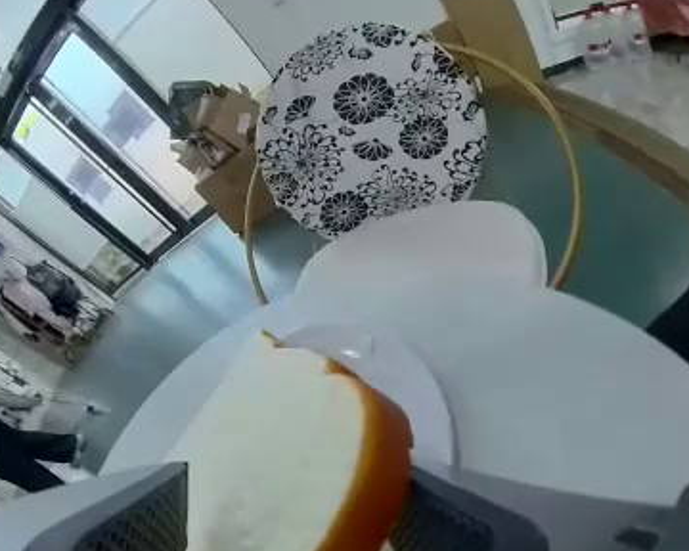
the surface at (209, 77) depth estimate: 2.08 m
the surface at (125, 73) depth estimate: 1.82 m
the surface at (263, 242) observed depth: 1.90 m
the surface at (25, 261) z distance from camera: 2.15 m
